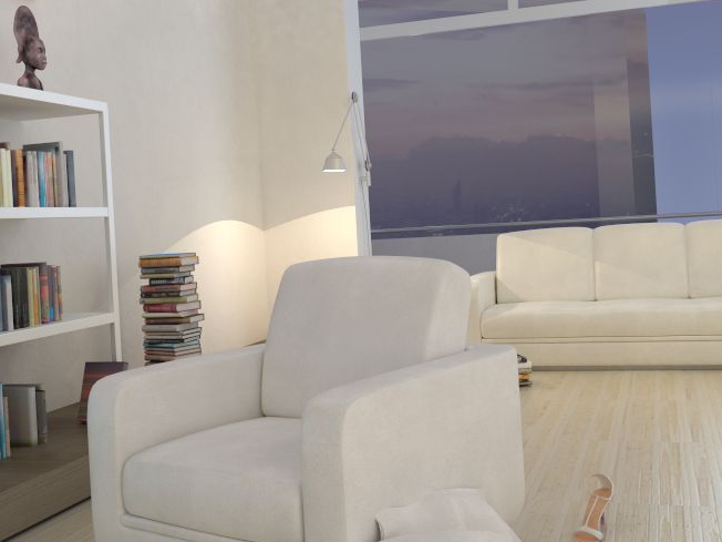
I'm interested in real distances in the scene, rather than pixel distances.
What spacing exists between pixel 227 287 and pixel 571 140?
987 centimetres

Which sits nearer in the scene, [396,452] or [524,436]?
[396,452]

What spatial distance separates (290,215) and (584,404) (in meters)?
2.85

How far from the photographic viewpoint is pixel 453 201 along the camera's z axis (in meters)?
14.4

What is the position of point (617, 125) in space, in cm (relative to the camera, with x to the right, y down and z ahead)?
(231, -131, 888)

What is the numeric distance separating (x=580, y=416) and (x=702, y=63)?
5.07m

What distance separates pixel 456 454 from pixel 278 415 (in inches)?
27.6

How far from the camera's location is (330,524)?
2227 millimetres

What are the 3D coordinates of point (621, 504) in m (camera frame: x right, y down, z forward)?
(0.85, 0.76, 3.27)

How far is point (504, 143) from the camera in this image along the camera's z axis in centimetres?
1475

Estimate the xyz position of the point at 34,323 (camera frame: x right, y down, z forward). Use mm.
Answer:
(-1291, 206, 3863)

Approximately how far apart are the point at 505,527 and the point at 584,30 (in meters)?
13.7

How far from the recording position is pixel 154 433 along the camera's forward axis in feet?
9.09

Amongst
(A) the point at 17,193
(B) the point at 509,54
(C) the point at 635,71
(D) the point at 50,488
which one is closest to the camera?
(D) the point at 50,488

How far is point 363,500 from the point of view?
2.25m

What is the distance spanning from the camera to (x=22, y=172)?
150 inches

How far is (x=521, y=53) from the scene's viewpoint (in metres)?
14.8

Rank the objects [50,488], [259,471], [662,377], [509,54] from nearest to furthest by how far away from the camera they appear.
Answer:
[259,471], [50,488], [662,377], [509,54]

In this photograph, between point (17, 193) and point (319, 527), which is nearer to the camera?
point (319, 527)

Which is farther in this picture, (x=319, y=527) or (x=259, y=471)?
(x=259, y=471)

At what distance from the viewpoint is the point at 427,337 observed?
276 centimetres

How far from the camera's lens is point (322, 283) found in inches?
120

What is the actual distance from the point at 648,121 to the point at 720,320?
3.51 meters
